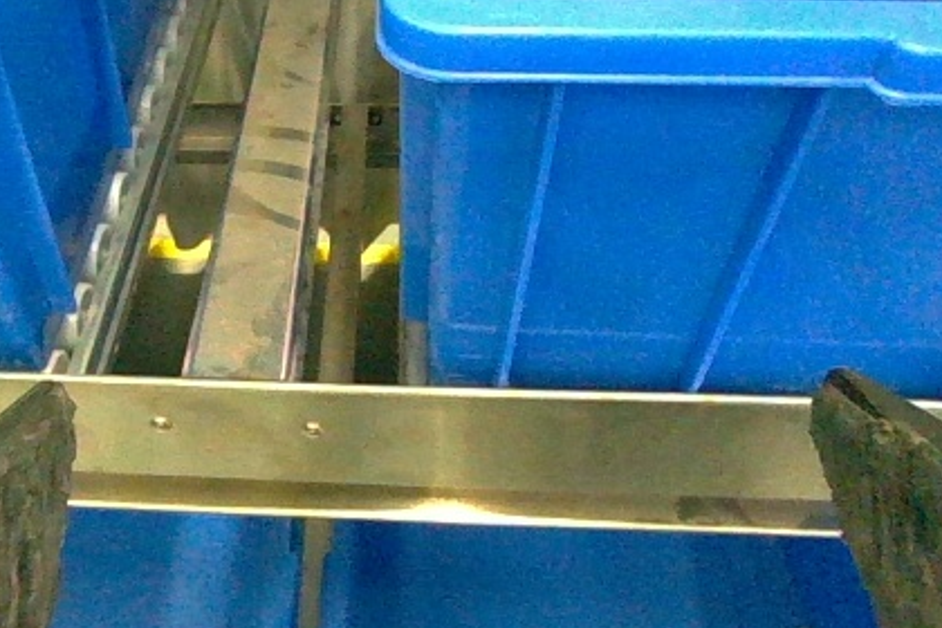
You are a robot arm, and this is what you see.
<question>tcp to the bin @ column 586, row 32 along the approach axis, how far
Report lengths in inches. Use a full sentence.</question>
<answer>The forward distance from the fingertips along the gripper's axis to the bin @ column 586, row 32 is 4.7 in.</answer>
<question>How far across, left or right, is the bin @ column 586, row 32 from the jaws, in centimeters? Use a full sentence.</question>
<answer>Lining my fingers up with the bin @ column 586, row 32 takes a sideways move of 4.7 cm right.</answer>
